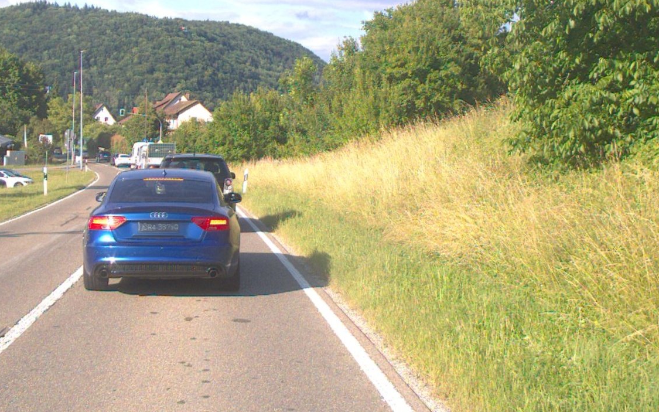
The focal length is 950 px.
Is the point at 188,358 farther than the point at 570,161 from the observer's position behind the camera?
No

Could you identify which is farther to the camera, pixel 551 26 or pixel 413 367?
pixel 551 26

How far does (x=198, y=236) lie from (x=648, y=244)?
178 inches

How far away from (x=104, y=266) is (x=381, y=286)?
3.02 metres

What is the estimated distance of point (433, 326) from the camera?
8.33 metres

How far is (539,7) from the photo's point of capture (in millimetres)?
17439

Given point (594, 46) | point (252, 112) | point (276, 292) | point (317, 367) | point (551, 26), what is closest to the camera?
point (317, 367)

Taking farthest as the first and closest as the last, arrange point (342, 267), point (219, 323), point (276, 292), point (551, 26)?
1. point (551, 26)
2. point (342, 267)
3. point (276, 292)
4. point (219, 323)

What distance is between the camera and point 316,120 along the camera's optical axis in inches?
1882

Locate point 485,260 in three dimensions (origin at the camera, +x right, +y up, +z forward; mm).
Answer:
(1913, -636, 11858)

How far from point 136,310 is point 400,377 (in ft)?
11.9

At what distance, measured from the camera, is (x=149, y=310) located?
31.7 ft

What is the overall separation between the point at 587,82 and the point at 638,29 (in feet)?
6.52

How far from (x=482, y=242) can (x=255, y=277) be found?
2.97 metres

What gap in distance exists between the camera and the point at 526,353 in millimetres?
6865

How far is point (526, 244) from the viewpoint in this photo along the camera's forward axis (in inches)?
415

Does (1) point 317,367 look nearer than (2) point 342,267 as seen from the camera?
Yes

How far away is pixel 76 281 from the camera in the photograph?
38.6 ft

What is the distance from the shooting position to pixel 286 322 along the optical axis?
9.14 m

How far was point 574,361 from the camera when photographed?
20.8ft

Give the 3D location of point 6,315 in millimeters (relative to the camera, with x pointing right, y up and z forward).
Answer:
(-3145, -1023, 9083)

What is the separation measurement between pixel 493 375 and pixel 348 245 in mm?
7923

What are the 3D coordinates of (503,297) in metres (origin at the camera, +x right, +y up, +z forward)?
(1.62, -0.81, 9.06)
